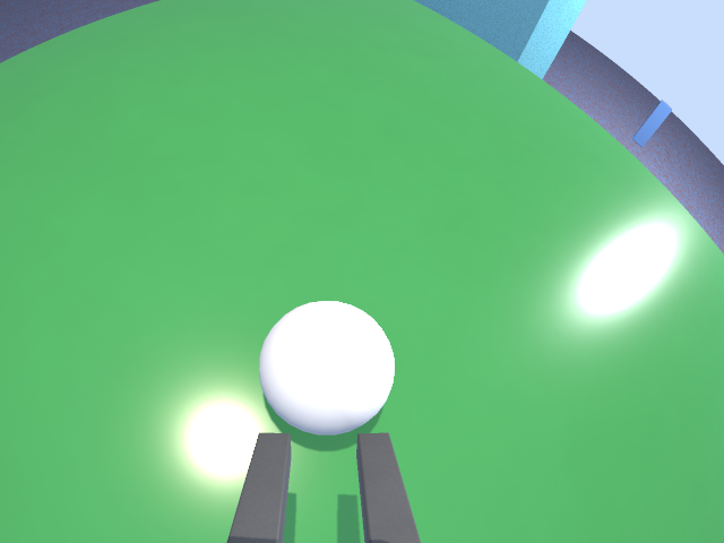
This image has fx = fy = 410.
the point at (53, 278) / the ball at (326, 368) distance = 19 centimetres
range the point at (293, 284) to the point at (356, 510) = 14 centimetres
which farther the point at (91, 247) vs the ball at (326, 368) = the point at (91, 247)
the point at (293, 284) distance from viewpoint = 25 centimetres
nearer to lens (the point at (386, 158) / the point at (53, 278)) = the point at (53, 278)
distance camera to the point at (356, 510) = 19 centimetres
true distance the point at (155, 368) to the point at (386, 158) = 24 centimetres
